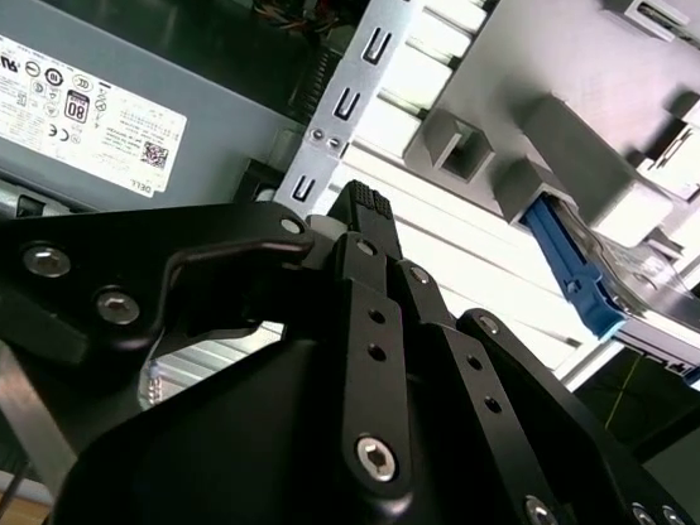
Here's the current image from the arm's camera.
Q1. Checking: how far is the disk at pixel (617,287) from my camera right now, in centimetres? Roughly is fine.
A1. 26

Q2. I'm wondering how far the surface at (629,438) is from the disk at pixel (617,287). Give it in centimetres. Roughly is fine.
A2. 188

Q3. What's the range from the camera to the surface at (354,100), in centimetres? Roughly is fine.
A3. 18

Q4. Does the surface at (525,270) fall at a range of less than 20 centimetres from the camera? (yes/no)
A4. no

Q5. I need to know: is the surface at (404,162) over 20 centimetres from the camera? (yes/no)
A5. yes

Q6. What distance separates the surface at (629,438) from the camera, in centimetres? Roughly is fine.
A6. 182

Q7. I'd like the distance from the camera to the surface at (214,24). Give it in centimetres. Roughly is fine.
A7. 24

